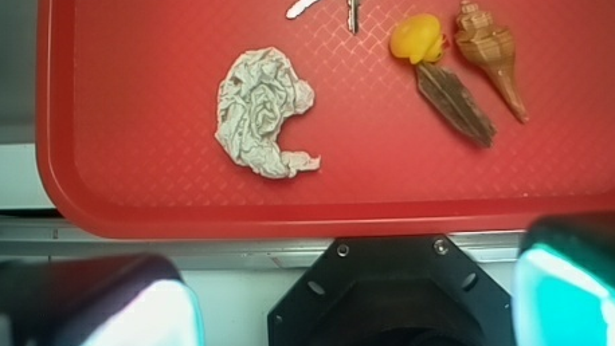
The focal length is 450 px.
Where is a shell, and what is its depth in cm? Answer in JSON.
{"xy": [489, 51], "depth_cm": 28.4}
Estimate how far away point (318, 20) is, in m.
0.300
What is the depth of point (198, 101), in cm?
29.6
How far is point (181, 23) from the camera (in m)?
0.299
